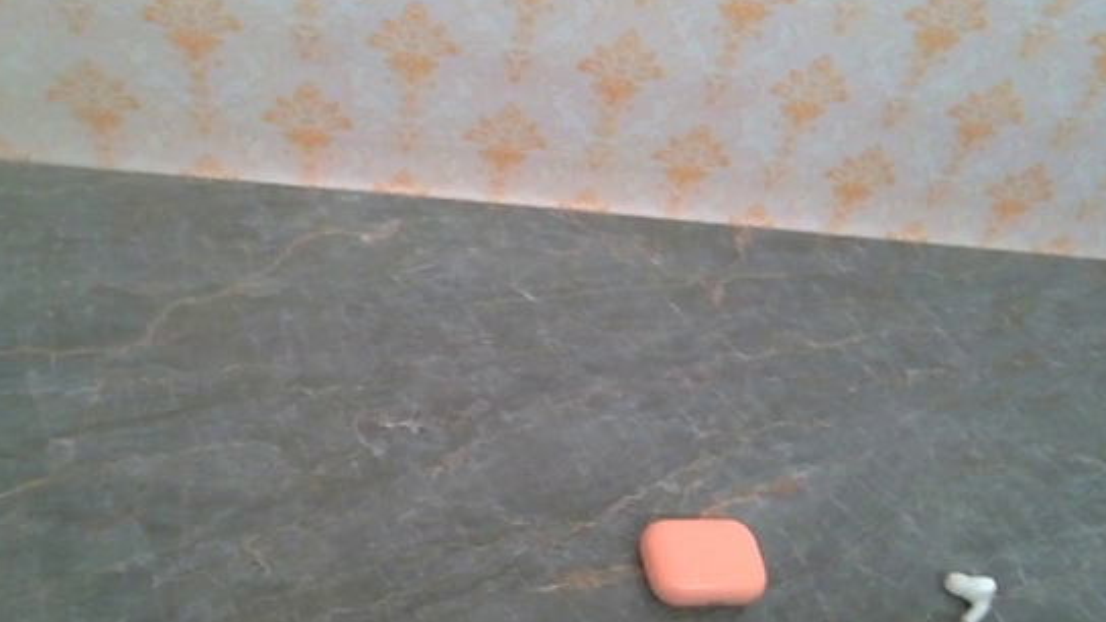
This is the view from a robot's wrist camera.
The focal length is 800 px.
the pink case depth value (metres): 0.386
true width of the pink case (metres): 0.043
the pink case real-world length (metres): 0.062
